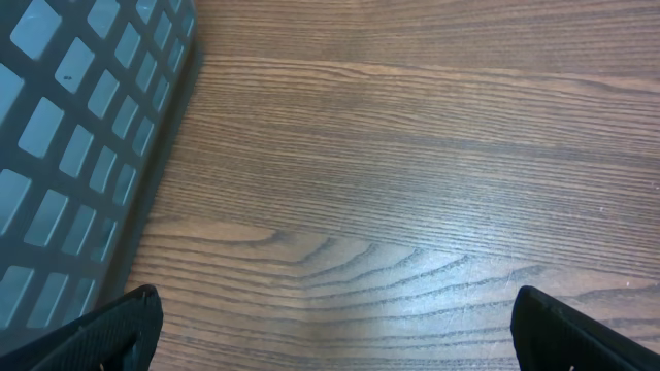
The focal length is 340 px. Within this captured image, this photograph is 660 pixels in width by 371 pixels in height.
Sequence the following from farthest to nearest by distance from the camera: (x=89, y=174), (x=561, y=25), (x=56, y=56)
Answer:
(x=561, y=25) → (x=89, y=174) → (x=56, y=56)

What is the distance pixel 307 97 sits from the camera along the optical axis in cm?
29.0

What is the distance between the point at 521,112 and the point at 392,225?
0.141 meters

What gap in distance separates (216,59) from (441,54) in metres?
0.209

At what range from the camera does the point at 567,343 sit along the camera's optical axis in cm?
6.7

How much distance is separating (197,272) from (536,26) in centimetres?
35.3

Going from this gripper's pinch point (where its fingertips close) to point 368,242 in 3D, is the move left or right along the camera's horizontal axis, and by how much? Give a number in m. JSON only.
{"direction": "right", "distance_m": 0.027}

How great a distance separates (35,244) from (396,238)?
19.8 centimetres

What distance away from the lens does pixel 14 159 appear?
0.132 metres

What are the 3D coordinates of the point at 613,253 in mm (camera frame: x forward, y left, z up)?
(219, -186, -44)

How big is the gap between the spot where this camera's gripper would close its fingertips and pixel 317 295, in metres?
0.137

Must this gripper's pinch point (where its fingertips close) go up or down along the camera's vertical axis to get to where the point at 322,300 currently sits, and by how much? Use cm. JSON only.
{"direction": "down", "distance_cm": 4.3}

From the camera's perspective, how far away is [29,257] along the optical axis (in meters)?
0.143

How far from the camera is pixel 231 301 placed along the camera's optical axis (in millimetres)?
230

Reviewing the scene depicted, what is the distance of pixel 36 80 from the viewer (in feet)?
0.451

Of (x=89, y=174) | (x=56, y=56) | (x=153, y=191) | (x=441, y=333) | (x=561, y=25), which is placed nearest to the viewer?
(x=56, y=56)

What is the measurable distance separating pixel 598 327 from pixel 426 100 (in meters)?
0.233

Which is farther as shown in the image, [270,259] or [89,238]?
[270,259]

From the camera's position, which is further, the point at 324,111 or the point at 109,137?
the point at 324,111

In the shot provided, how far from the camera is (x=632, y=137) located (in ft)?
0.816

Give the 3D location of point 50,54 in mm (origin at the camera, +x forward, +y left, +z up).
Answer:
(142, 121, 57)

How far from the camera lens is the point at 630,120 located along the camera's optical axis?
25.4cm

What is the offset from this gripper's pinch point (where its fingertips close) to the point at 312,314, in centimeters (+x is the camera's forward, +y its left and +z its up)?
(12.6, 1.2, -5.1)

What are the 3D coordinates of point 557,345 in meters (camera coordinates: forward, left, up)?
(0.070, -0.048, -0.034)

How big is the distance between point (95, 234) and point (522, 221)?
26.8 centimetres

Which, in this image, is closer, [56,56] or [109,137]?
[56,56]

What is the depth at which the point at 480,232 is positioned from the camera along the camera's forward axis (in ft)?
0.761
